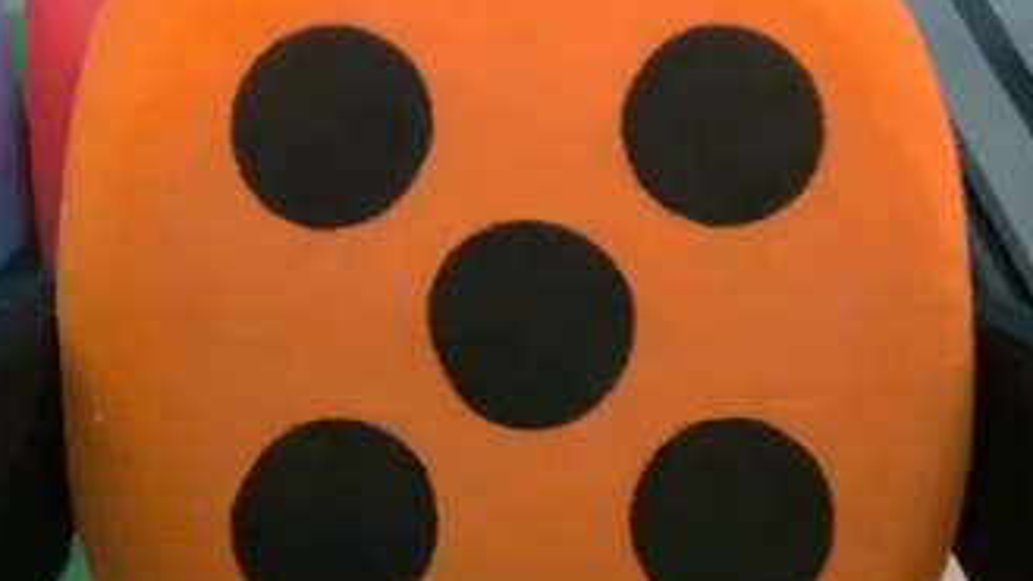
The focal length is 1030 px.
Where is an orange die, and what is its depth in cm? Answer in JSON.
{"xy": [516, 274], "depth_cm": 8.3}
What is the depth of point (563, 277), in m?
0.083
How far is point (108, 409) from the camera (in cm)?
8.5
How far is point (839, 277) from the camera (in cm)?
8.4
